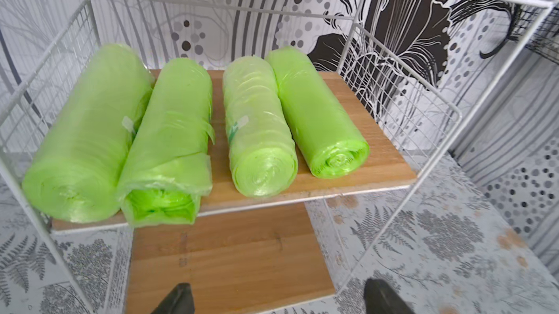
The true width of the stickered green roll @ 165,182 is 5.0 cm.
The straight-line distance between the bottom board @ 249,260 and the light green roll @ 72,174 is 31.6 cm.
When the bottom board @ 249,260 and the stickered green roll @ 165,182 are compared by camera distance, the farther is the bottom board.
